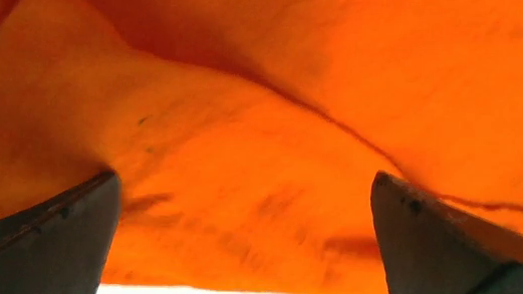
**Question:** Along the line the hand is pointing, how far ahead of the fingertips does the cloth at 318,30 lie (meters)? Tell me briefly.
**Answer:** 0.038 meters forward.

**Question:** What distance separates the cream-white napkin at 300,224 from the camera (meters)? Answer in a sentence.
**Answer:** I'd need a view that shows the cream-white napkin, and this one doesn't.

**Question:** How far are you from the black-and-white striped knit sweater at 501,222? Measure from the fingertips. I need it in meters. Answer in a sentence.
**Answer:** No black-and-white striped knit sweater in view, so I can't say.

